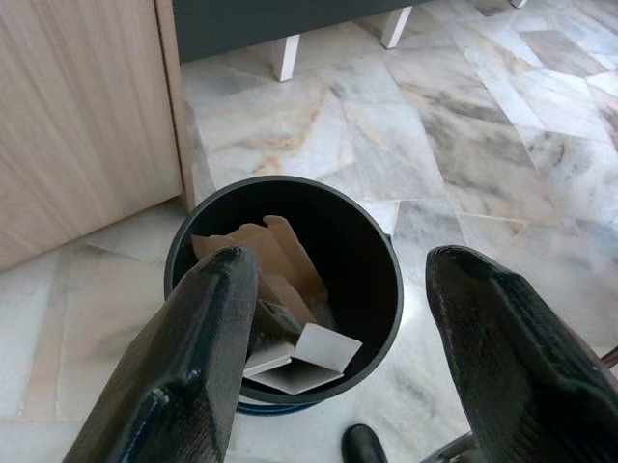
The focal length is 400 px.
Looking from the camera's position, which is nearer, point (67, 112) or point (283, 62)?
point (67, 112)

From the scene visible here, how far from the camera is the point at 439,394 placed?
2.408ft

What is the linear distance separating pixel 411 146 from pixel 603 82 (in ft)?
2.826

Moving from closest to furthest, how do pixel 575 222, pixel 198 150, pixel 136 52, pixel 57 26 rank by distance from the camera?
pixel 57 26 < pixel 136 52 < pixel 198 150 < pixel 575 222

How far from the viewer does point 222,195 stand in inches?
20.45

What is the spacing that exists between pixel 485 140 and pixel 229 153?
27.58 inches

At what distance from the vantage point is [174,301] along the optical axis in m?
0.071

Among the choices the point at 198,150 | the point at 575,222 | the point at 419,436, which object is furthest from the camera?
the point at 575,222

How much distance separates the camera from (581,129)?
1.195 metres

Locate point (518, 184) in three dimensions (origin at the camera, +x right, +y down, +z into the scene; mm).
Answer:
(546, -132, 1034)

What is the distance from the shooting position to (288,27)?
77.4 centimetres

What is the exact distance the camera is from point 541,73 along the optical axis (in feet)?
4.209

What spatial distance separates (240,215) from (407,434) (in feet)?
1.579

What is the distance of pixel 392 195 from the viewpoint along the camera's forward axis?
930 millimetres

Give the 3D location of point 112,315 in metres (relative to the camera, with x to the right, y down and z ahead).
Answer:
(-0.351, 0.144, 0.690)

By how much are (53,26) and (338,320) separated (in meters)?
0.535

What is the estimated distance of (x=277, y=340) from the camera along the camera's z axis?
482 millimetres

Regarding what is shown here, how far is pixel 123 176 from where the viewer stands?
0.593 metres

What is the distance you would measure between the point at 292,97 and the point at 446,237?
0.517 m

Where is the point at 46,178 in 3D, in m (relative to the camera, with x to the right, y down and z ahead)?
(-0.349, -0.073, 0.514)

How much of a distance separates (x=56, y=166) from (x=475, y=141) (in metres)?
0.979

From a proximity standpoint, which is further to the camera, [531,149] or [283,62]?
[531,149]

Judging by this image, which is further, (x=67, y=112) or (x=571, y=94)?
(x=571, y=94)
